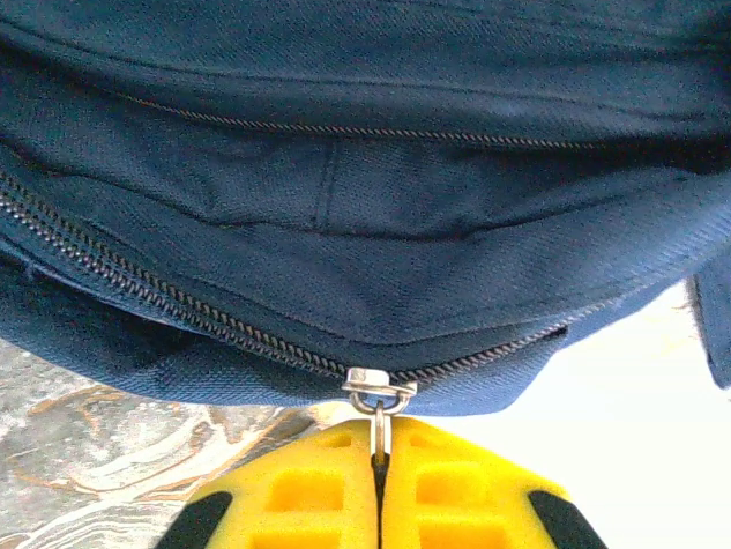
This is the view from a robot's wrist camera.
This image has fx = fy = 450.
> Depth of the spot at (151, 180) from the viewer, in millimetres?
125 millimetres
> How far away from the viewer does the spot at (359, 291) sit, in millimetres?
123 millimetres
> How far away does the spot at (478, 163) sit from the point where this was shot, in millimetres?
142 millimetres
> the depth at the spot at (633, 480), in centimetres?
20.2 centimetres
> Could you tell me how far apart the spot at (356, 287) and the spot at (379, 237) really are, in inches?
0.8 inches
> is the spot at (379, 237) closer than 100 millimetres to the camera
Nope
